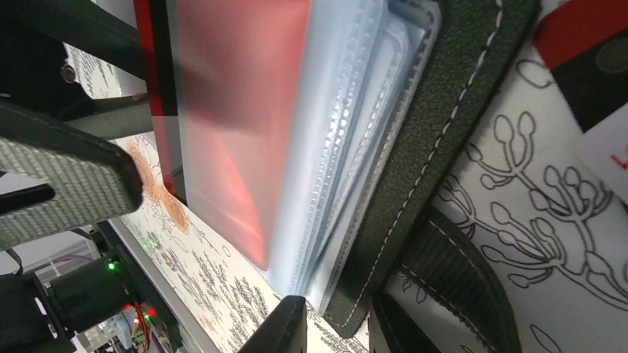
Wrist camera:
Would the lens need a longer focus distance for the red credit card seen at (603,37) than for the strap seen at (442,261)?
no
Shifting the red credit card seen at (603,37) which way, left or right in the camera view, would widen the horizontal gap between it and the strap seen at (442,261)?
right
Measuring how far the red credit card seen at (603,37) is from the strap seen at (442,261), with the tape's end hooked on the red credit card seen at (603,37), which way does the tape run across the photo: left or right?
left
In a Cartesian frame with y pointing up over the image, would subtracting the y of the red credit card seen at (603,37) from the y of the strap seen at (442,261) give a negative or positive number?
negative
